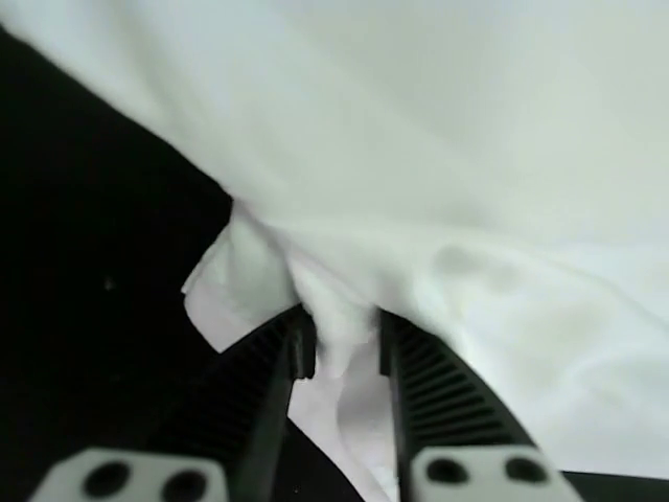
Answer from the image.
- Depth estimate for the surface at (76, 211), please. Use cm.
= 11.8
- Along the viewing direction, how far away is the surface at (66, 86)? Use cm.
= 10.2
- Can you tell if the surface at (46, 443) is closer to the camera than the surface at (62, 212)?
= No
- What's the distance from my viewpoint to the surface at (455, 385)? Use cm.
= 9.7
- Between the surface at (76, 211) and the surface at (62, 212), how far is it? Use cm.
= 0.4
